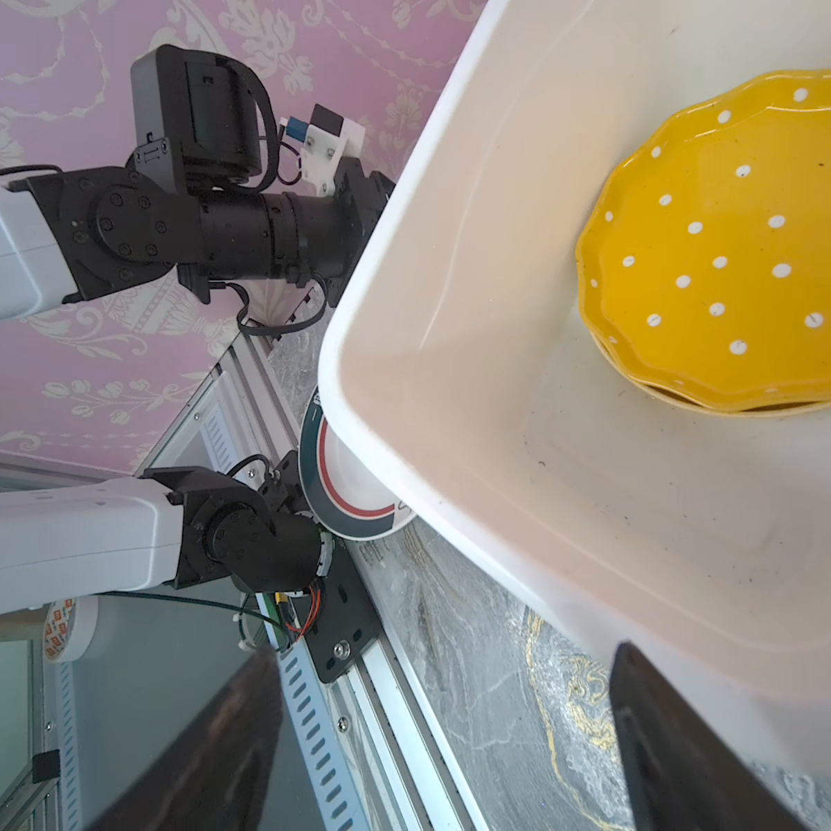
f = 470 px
### How far must the end effector move forward until its tips are level with the yellow plate near (791, 237)?
A. 0.431 meters
B. 0.103 meters
C. 0.211 meters
C

### Horizontal and vertical move so the jaws point at the yellow plate near (791, 237)?
A. right by 0.200 meters / down by 0.048 meters
B. left by 0.200 meters / up by 0.048 meters
C. left by 0.200 meters / down by 0.048 meters
D. right by 0.200 meters / up by 0.048 meters
D

